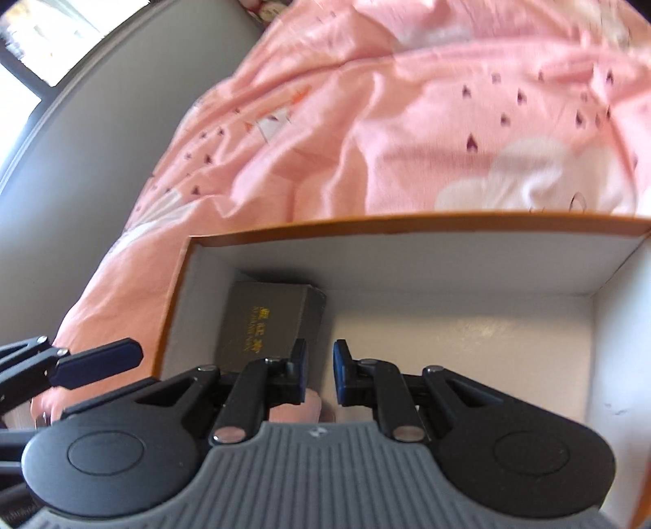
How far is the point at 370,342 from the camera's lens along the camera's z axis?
0.24m

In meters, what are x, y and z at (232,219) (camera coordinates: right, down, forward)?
(-0.091, -0.055, 0.305)

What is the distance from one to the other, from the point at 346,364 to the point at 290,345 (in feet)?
0.37

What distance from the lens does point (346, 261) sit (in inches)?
7.91

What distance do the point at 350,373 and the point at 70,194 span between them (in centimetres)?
136.8

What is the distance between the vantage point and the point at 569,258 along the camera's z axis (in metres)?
0.13

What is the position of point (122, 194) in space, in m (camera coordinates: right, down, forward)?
(-0.879, -0.350, 1.121)

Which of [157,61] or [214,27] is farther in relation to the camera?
[214,27]

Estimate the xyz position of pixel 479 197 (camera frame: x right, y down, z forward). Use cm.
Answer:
(13.0, -6.2, 22.0)

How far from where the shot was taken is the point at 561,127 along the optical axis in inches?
7.13

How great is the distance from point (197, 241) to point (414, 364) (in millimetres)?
188

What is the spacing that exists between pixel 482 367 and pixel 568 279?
91 millimetres

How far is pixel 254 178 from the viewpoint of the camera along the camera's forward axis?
0.31 meters

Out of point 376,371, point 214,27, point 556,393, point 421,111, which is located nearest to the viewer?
point 376,371

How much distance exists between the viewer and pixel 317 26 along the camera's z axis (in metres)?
0.41

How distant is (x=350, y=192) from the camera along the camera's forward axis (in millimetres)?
279

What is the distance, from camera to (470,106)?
236 millimetres

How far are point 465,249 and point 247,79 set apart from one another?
0.53m

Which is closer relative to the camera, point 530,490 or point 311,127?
point 530,490

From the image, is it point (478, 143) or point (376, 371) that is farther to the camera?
point (478, 143)

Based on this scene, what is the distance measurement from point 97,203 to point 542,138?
1.43 meters

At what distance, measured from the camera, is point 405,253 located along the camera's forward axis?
6.87 inches

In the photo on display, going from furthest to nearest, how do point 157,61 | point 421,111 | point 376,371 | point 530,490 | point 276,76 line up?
point 157,61 > point 276,76 > point 421,111 > point 376,371 > point 530,490
